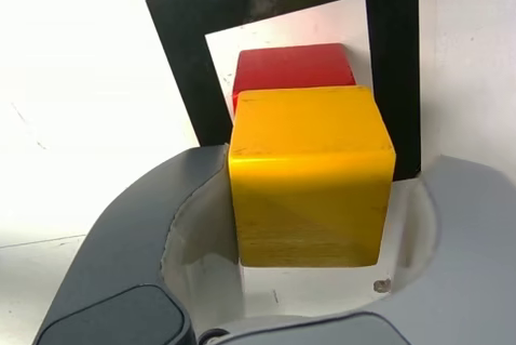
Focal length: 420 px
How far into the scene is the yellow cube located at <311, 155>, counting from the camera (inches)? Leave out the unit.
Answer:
3.9
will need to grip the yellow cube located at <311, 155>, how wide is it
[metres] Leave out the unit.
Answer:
0.038
